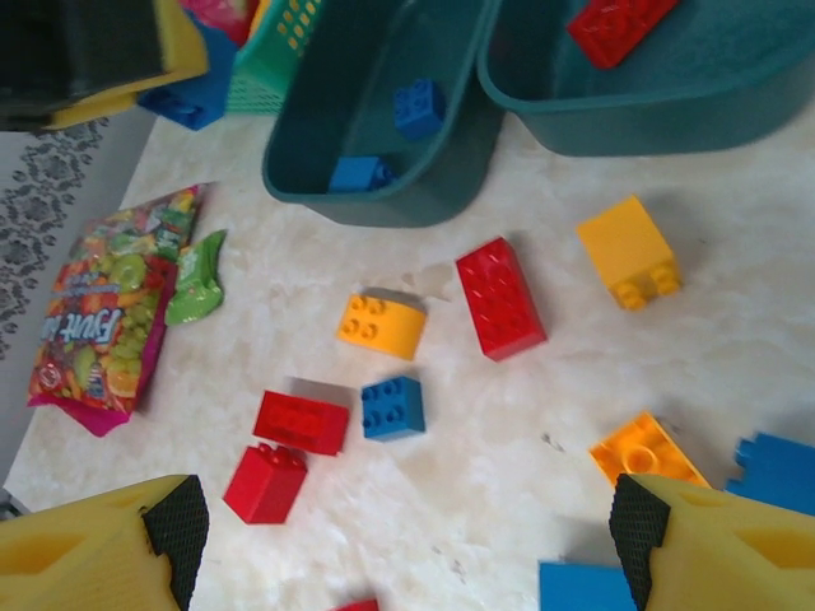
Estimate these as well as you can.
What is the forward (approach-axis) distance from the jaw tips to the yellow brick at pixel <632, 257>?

Approx. 14.6 centimeters.

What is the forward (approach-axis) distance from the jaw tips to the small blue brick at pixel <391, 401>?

Approx. 17.0 centimeters.

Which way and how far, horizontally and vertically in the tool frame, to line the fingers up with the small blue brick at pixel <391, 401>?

It's 0.9 centimeters left and 10.1 centimeters down.

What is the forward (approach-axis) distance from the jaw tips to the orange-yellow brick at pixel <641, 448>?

Approx. 9.3 centimeters.

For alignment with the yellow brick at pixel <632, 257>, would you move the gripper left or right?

Hmm, right.

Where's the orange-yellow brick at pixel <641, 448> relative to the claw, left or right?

Right, I think.

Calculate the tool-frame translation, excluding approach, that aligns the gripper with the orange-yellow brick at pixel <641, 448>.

Shift 9.7 centimeters right and 7.0 centimeters down.

